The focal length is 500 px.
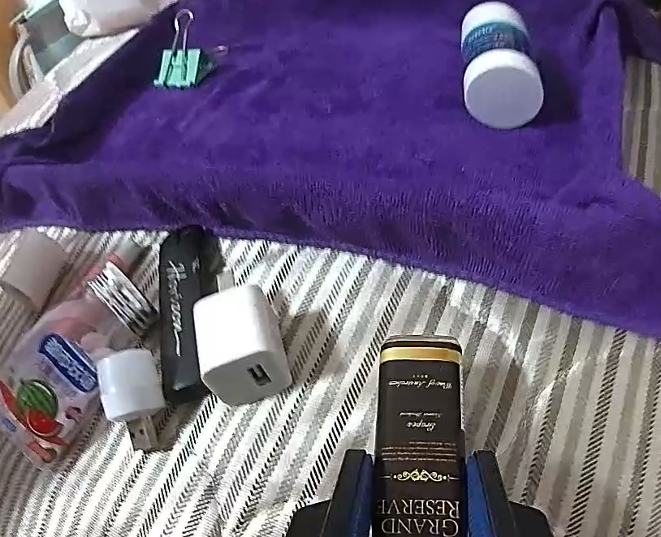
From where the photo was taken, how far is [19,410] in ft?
0.51

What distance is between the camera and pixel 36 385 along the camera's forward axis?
0.526 ft

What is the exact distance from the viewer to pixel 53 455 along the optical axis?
16.4 cm

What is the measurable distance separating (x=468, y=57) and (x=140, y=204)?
0.17 metres

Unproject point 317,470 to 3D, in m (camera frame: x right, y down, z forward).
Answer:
(-0.005, 0.062, 0.146)

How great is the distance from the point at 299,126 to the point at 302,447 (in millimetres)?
165

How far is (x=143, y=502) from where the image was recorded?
0.498 ft

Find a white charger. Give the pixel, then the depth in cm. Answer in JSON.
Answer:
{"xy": [241, 346], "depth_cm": 15.1}

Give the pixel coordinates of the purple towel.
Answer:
[345, 168]

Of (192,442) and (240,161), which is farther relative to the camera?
(240,161)

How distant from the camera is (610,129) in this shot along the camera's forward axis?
0.538ft

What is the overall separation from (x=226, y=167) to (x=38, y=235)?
122 millimetres

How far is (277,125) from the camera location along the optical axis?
0.26 meters

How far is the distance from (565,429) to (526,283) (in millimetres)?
50

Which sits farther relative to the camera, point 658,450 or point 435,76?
point 435,76

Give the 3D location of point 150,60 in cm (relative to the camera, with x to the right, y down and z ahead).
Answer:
(-14.2, -16.1, 34.3)

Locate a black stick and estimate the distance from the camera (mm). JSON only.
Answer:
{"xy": [183, 314], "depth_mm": 185}

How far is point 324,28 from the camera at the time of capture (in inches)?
12.58

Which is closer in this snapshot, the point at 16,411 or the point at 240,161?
the point at 16,411

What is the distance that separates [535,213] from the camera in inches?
5.51
